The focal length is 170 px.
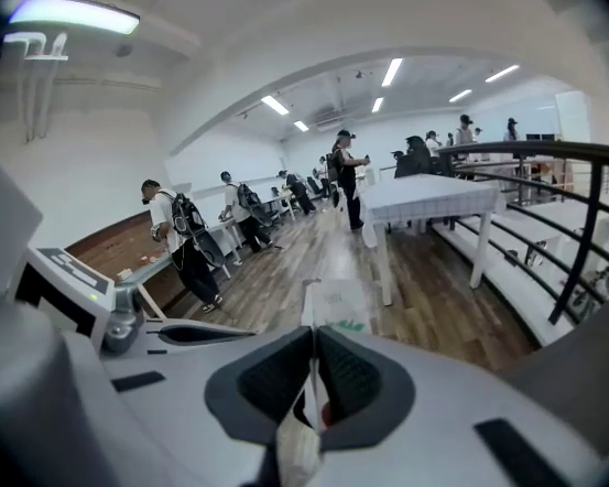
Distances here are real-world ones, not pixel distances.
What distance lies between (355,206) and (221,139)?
323.8 cm

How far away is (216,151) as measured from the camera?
3.02 m

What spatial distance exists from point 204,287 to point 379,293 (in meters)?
1.78

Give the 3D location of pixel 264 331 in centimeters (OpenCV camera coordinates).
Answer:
(-32.9, 71.2, 125.5)

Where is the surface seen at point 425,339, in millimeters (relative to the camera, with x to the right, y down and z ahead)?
(693, 567, 742)

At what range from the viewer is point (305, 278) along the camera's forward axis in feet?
5.84

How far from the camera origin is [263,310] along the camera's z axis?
1506 mm

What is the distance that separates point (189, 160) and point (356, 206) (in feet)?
9.65

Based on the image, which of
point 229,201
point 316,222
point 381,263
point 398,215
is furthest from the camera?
point 316,222

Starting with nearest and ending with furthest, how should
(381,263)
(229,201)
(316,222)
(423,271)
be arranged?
(381,263), (423,271), (229,201), (316,222)

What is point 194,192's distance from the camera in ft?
8.40

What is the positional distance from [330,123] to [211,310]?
5.95m

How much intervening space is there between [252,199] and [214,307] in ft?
5.87

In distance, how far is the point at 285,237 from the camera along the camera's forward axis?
3296mm

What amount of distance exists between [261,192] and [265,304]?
3.67 m

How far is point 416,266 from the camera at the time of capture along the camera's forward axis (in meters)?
1.33

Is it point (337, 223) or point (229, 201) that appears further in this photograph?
point (337, 223)

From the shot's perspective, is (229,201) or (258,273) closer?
(258,273)

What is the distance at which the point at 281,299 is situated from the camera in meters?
1.58

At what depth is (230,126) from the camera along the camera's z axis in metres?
3.39

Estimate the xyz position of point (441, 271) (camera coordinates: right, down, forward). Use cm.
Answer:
(115.9, 24.6, 114.6)

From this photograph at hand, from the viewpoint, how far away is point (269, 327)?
1275mm

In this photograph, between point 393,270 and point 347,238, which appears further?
point 347,238
